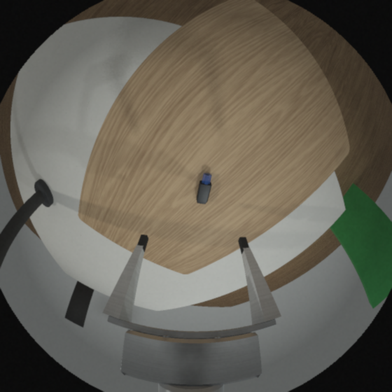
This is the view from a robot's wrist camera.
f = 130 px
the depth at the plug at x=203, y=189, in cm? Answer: Approximately 20.4 cm.
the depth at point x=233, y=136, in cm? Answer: Approximately 17.0 cm.
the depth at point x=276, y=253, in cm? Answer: Approximately 34.6 cm.
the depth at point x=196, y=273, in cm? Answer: Approximately 39.9 cm.
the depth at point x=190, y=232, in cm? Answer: Approximately 27.8 cm.
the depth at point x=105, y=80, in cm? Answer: Approximately 11.3 cm.
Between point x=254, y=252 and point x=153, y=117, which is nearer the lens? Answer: Point x=153, y=117.
